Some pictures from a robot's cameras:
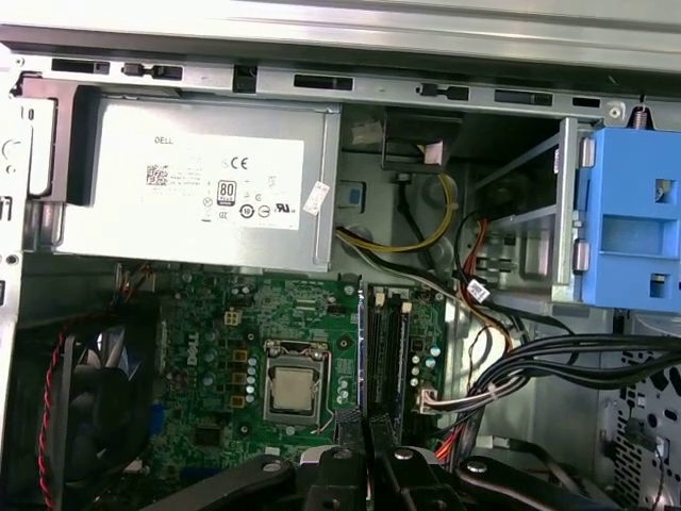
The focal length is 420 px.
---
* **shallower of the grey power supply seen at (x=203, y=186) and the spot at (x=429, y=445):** The grey power supply seen at (x=203, y=186).
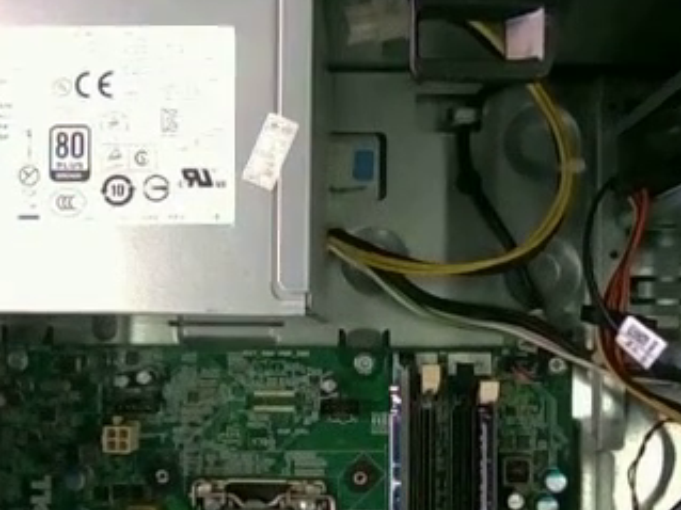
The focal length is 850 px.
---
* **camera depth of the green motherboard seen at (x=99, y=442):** 31.6 cm.
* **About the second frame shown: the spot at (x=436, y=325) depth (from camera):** 32.4 cm.
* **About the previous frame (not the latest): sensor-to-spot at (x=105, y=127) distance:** 20.2 cm.
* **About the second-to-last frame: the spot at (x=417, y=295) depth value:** 33.4 cm.
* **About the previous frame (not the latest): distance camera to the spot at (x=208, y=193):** 20.0 cm.
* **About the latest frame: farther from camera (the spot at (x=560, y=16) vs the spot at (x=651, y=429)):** The spot at (x=651, y=429).
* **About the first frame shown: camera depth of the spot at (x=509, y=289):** 34.4 cm.
